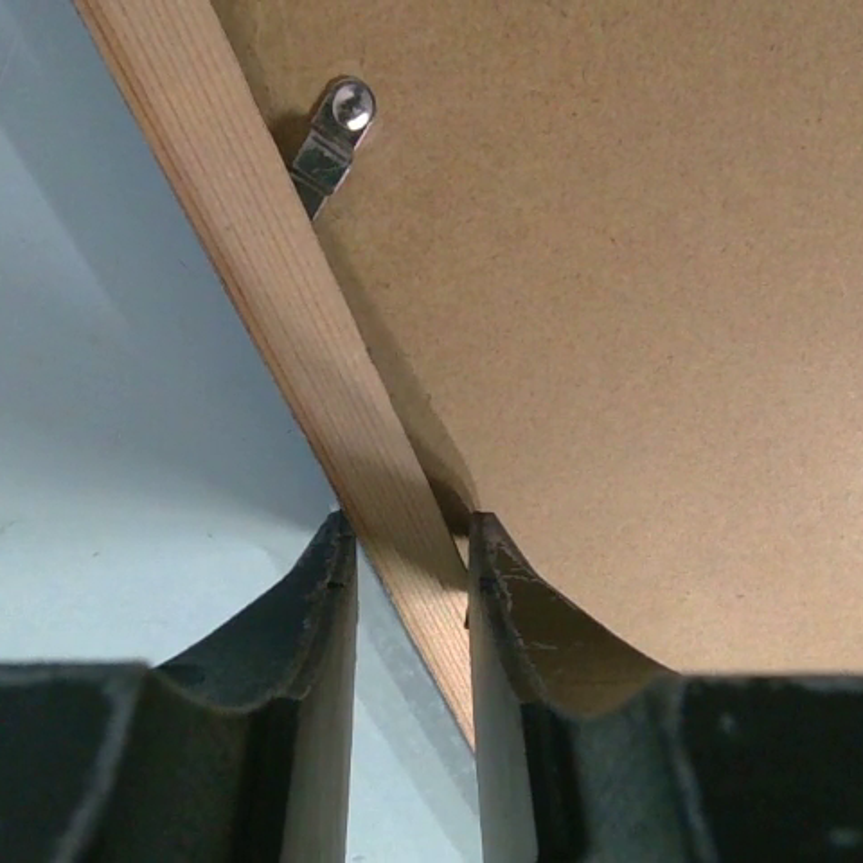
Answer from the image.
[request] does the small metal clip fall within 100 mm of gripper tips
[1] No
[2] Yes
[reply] 2
